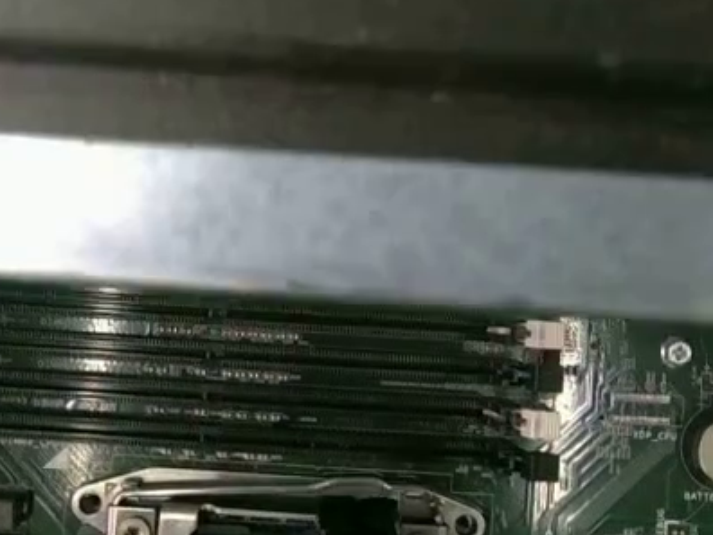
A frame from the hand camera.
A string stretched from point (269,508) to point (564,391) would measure 8.0 centimetres.
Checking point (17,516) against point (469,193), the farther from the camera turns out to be point (17,516).
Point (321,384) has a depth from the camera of 17.9 centimetres.
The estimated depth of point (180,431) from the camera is 17.6 centimetres.
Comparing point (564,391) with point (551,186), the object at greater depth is point (564,391).
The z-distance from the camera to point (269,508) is 17.6 centimetres.
